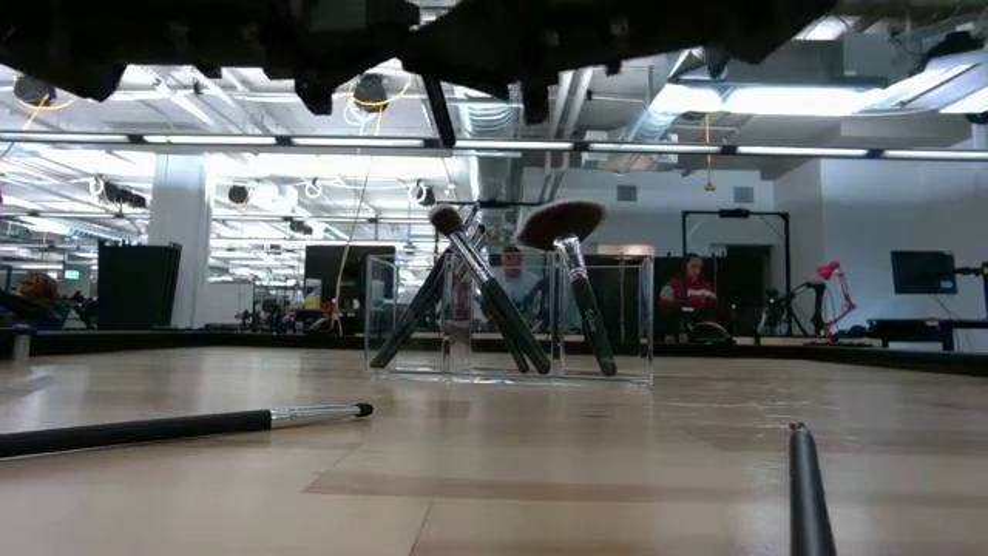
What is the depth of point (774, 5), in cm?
30.3
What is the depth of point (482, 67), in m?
0.316
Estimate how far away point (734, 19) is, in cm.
29.7
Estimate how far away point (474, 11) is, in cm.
31.4
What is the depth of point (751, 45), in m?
0.337
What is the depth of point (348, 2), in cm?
30.4
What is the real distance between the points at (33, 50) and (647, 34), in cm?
37.9
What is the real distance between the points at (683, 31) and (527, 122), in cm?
13.5
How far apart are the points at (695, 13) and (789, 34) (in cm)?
7.5
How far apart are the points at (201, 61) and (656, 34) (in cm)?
28.6
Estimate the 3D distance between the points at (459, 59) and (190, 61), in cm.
17.2
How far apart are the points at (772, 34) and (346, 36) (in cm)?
26.9
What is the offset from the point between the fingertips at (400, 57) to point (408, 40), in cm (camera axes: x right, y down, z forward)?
0.7, -0.6, -1.1
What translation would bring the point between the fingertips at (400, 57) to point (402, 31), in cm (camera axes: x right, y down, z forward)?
0.1, -1.8, 0.1
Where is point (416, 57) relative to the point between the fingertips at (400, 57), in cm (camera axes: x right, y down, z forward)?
1.3, 0.6, -1.4
